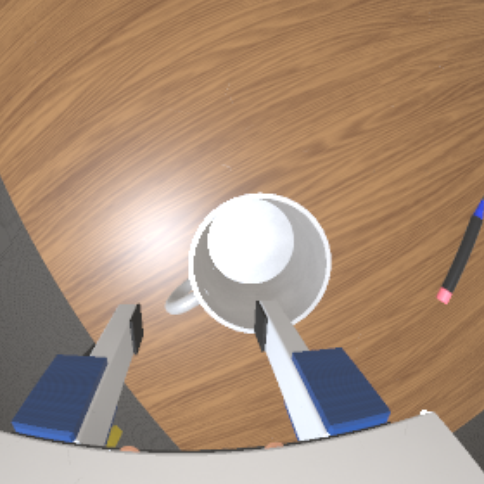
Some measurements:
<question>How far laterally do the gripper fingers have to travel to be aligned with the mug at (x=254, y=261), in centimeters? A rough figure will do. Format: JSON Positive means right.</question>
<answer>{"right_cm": 5}</answer>
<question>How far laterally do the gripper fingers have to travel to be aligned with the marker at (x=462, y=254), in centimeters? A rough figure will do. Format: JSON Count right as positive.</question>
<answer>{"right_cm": 29}</answer>
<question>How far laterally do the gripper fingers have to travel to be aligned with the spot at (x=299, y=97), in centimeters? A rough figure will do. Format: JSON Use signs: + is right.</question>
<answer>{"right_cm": 10}</answer>
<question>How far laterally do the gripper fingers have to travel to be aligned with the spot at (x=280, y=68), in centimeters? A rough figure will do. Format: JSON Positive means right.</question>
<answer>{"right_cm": 8}</answer>
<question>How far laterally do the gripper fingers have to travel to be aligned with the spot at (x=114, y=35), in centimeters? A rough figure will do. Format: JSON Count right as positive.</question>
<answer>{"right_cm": -9}</answer>
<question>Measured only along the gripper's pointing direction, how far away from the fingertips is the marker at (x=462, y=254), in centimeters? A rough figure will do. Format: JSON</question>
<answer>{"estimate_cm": 7}</answer>
